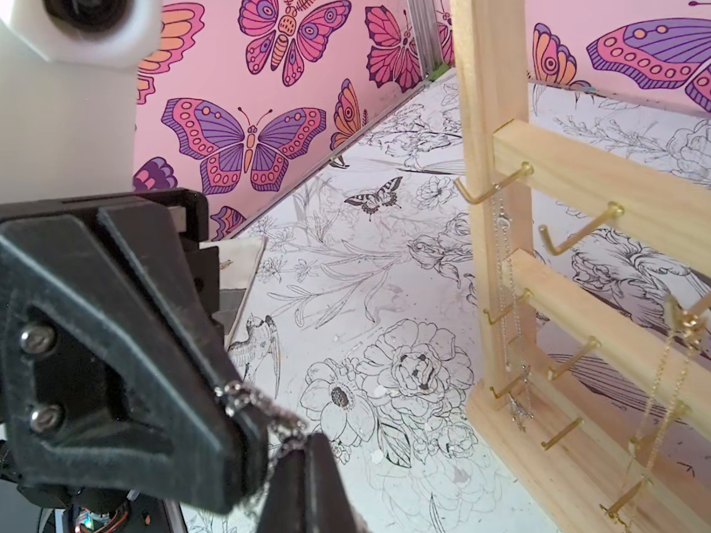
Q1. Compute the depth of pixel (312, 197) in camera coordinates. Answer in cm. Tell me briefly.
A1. Measured from the camera, pixel (312, 197) is 67.3 cm away.

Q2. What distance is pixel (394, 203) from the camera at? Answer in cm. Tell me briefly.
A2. In camera coordinates, pixel (394, 203) has a depth of 60.8 cm.

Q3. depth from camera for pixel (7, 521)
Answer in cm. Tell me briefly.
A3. The distance from the camera to pixel (7, 521) is 46.8 cm.

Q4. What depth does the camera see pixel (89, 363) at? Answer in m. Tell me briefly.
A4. The camera is separated from pixel (89, 363) by 0.106 m.

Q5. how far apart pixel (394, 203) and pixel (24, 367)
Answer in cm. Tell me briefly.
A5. The vector from pixel (394, 203) to pixel (24, 367) has a length of 53.9 cm.

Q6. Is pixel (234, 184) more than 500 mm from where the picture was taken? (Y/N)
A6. Y

